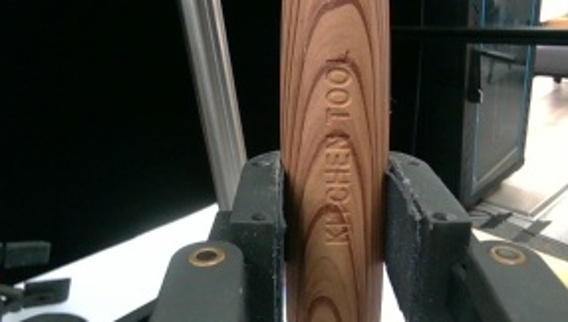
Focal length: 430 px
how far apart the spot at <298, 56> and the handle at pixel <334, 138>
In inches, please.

About 0.7in.

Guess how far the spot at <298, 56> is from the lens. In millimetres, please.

About 90mm.

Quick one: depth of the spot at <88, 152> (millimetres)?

About 1175mm.

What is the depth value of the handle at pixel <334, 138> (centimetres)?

About 9.0cm.

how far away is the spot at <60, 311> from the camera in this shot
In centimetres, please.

About 47.5cm.

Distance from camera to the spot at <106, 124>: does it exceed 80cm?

Yes.

